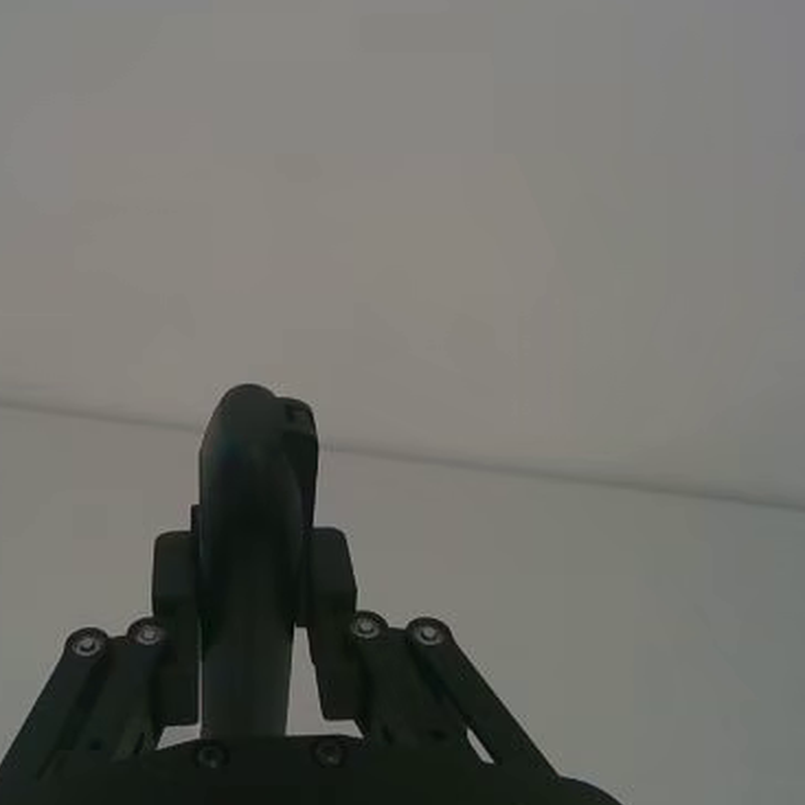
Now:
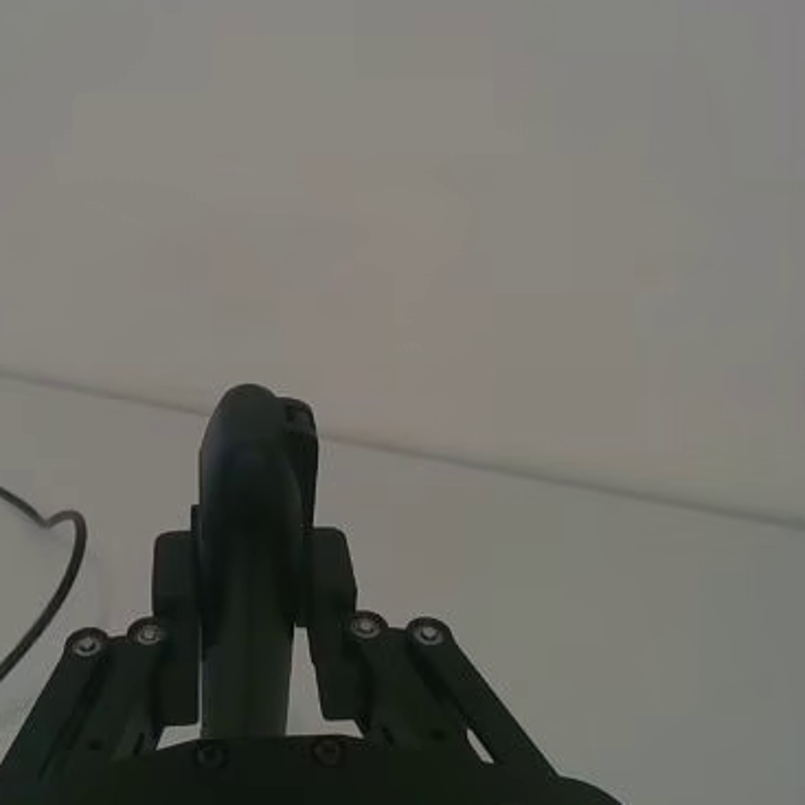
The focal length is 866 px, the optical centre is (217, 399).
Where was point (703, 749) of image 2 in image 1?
[528, 665]
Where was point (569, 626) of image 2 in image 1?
[401, 572]
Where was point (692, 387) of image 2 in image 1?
[494, 356]
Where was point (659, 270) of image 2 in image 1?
[463, 246]
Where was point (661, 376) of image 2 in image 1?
[468, 347]
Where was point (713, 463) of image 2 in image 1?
[515, 429]
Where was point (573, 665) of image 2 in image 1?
[409, 605]
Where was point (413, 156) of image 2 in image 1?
[240, 137]
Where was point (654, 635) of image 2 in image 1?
[478, 574]
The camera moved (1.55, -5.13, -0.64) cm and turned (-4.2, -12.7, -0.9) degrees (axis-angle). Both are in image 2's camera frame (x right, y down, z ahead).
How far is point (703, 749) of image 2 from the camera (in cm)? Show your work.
Match in image 1: (528, 665)
Lens distortion: small
With the camera's turn undone = (528, 665) rotated by (4.2, 12.7, 0.9) degrees = (754, 629)
Shift in y = 629 − 749 = -120 px
Pixels from centre = 629 − 399 = 230 px
Depth = (focal length × move down − pixels from centre × move ahead) ÷ shift = (866 × (-5.13) − 230 × (-0.64)) ÷ (-120) = (-4442.58 − (-147.2)) ÷ (-120) = -4295.38 ÷ (-120) = 35.8 cm
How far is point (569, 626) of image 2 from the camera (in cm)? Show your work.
Match in image 1: (401, 572)
Lens distortion: small
With the camera's turn undone = (401, 572) rotated by (4.2, 12.7, 0.9) degrees = (609, 522)
Shift in y = 522 − 626 = -104 px
Pixels from centre = 522 − 399 = 123 px
Depth = (focal length × move down − pixels from centre × move ahead) ÷ shift = (866 × (-5.13) − 123 × (-0.64)) ÷ (-104) = (-4442.58 − (-78.72)) ÷ (-104) = -4363.86 ÷ (-104) = 42.0 cm
